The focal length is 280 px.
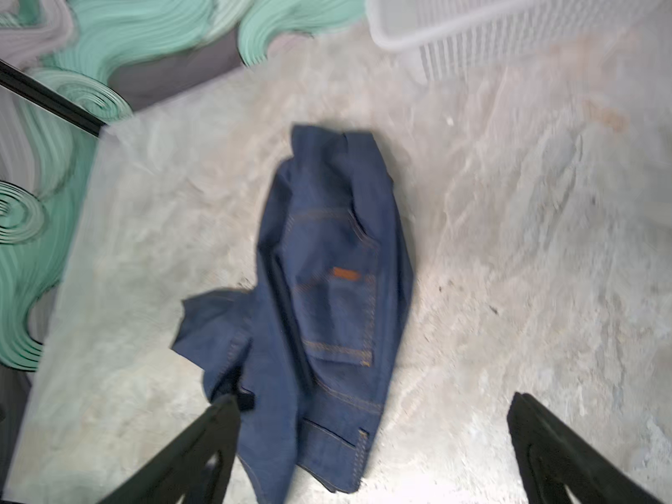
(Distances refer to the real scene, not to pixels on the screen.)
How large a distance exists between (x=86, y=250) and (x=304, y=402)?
0.562m

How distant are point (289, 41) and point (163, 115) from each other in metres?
0.311

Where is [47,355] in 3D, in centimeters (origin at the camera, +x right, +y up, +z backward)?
(-50.7, -17.2, -56.9)

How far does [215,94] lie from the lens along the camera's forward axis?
0.595m

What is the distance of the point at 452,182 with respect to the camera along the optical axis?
34.2 centimetres

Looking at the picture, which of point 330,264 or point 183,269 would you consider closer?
point 330,264

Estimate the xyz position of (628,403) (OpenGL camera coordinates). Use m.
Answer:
(0.259, -0.125, -0.222)

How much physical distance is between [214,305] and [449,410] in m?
0.332

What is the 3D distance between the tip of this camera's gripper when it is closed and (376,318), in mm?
225

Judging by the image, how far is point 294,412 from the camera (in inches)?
11.91

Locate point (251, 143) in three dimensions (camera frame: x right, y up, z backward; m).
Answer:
(-0.143, 0.176, -0.512)

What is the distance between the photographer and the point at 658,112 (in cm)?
26.6

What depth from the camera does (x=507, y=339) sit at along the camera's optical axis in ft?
0.897

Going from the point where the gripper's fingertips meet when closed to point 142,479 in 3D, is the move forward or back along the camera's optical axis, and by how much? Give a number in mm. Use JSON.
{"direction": "back", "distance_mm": 20}

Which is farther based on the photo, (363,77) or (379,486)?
(363,77)

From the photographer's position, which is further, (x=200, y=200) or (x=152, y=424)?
(x=200, y=200)

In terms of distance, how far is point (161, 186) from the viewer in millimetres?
579

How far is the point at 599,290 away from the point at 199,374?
1.626ft

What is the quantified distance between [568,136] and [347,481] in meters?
0.430

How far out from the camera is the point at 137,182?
0.614 meters

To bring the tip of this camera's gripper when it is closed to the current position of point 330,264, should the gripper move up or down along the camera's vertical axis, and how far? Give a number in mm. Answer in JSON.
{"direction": "up", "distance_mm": 36}

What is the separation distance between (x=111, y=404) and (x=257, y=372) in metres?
0.297

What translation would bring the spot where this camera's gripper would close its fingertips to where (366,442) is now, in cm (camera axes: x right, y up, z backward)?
(2.2, -13.6, -20.1)

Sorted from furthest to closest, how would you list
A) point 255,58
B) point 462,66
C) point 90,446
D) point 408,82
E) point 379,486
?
point 255,58 > point 90,446 > point 408,82 > point 462,66 > point 379,486

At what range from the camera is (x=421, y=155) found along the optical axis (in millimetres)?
370

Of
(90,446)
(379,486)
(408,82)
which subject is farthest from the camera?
(90,446)

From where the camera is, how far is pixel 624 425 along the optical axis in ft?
0.720
